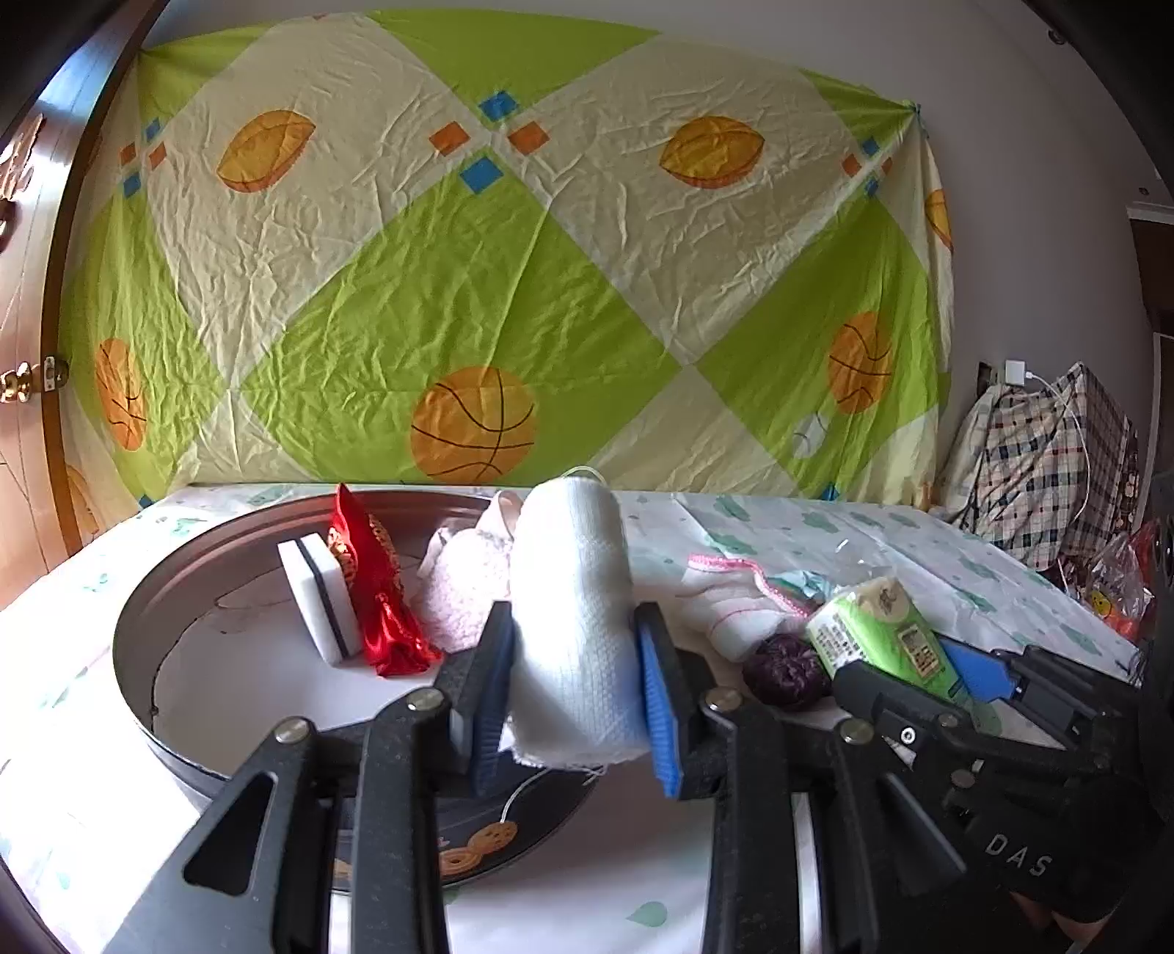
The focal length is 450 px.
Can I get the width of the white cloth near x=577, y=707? 0.028m
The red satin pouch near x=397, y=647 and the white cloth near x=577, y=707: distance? 0.148m
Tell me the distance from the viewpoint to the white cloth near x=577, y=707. 0.095m
